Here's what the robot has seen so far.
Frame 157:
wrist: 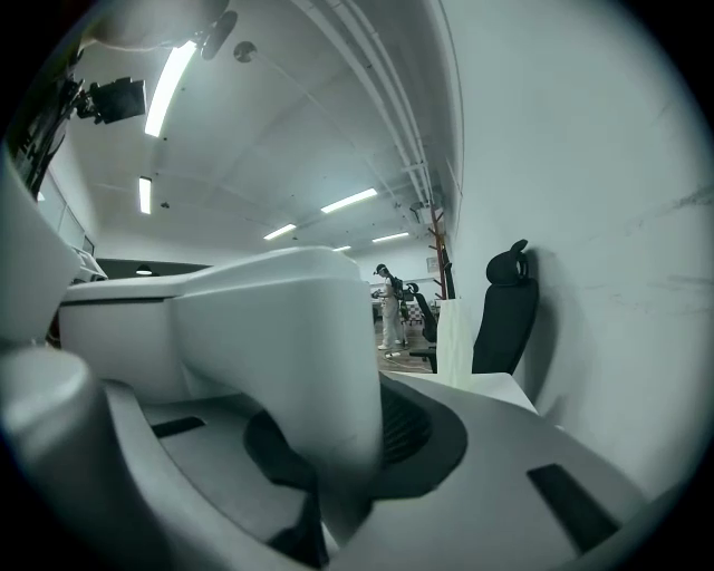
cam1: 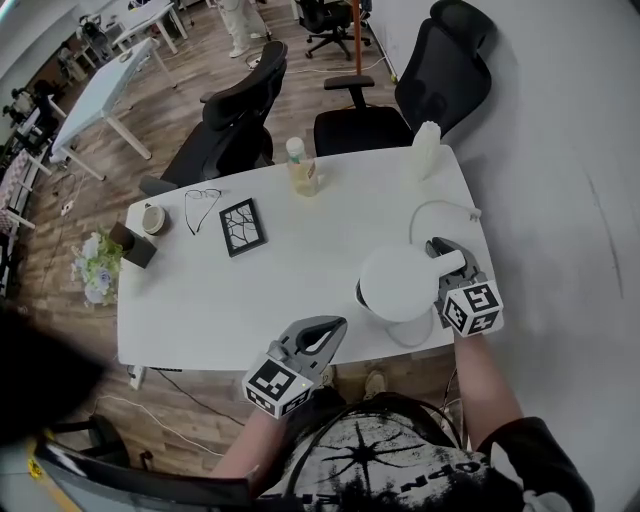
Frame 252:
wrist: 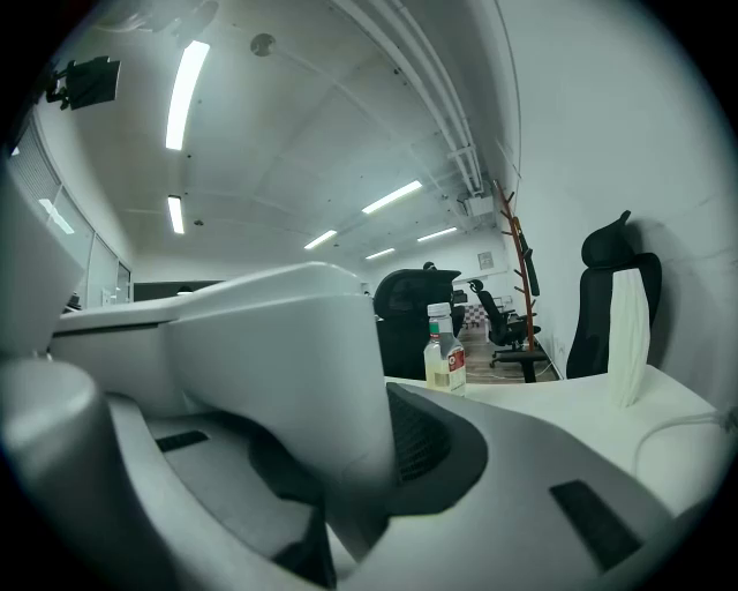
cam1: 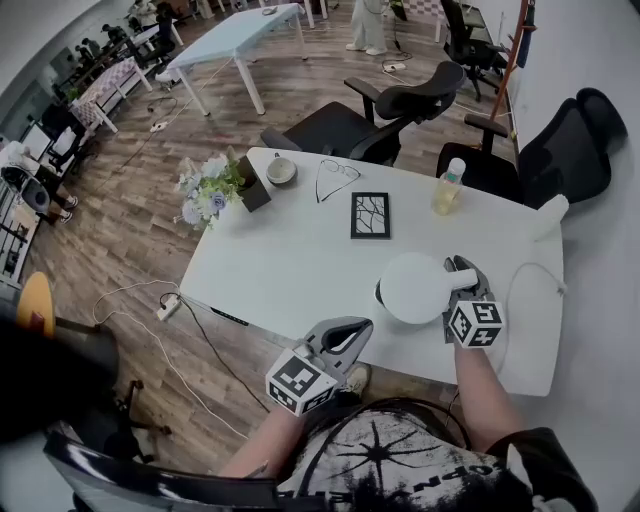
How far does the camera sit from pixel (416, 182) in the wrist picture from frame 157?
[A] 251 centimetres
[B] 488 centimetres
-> A
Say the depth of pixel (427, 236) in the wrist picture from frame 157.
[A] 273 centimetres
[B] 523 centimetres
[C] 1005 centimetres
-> B
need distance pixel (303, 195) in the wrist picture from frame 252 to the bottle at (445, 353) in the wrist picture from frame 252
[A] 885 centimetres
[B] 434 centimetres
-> B
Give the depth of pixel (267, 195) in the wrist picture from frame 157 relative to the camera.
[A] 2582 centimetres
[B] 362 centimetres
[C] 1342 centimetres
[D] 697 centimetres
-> B
